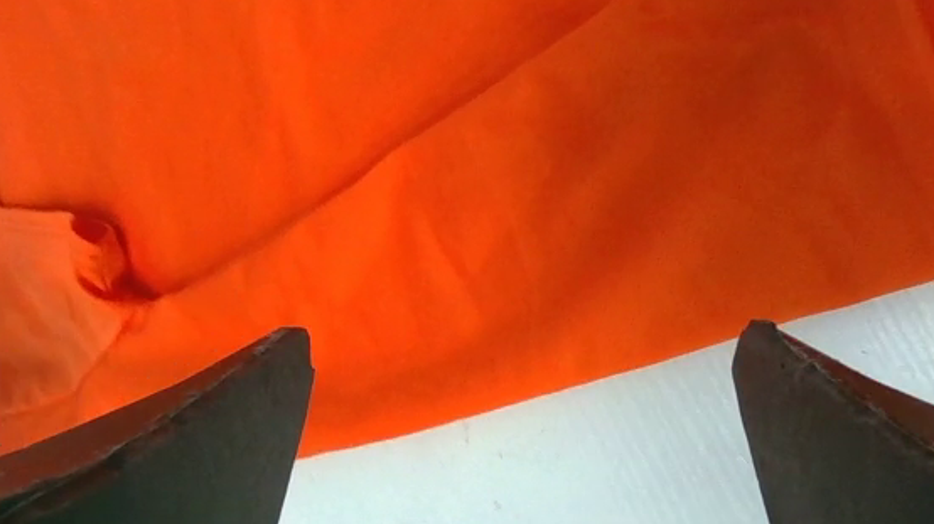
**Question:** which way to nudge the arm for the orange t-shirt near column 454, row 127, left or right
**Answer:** left

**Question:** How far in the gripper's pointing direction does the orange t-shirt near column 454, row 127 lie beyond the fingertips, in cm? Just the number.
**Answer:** 12.4

